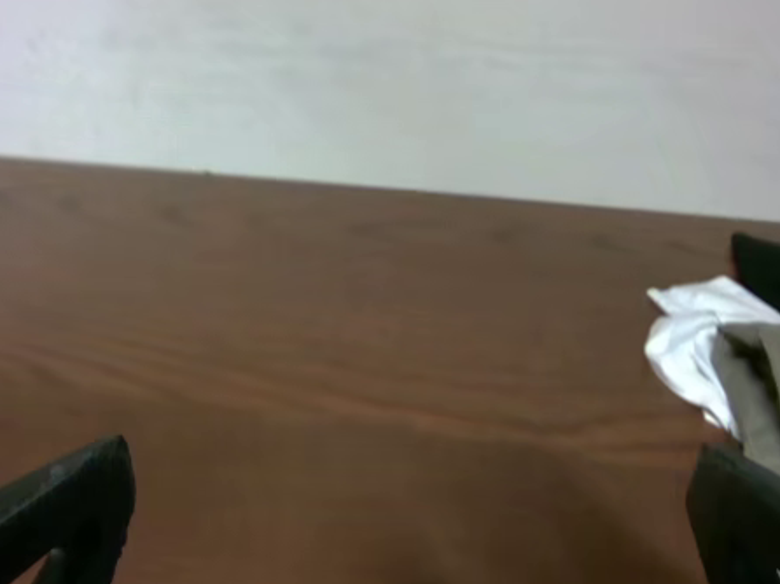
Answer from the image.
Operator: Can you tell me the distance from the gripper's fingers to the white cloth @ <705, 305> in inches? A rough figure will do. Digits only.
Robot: 16
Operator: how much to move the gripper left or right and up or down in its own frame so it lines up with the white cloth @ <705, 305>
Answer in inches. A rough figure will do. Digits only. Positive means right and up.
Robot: (9, -5)
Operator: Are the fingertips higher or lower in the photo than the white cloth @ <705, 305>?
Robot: lower
